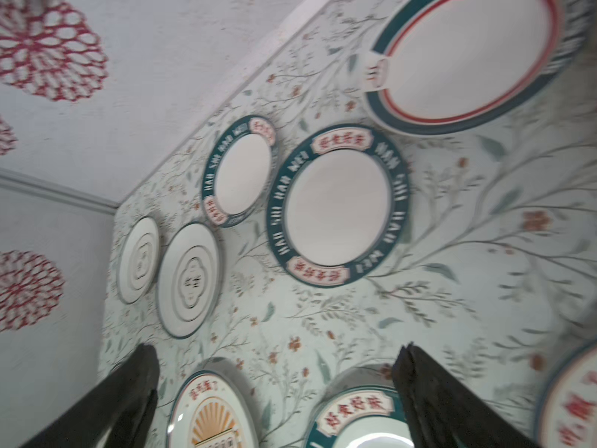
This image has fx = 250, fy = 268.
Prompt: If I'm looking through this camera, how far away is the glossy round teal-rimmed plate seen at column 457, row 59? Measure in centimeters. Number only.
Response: 25.9

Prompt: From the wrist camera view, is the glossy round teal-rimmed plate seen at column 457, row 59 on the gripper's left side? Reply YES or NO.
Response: NO

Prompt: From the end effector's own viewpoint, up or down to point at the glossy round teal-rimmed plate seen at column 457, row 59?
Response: up

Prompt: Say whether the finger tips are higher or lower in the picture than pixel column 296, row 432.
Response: higher

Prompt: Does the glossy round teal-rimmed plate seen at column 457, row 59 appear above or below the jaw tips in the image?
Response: above

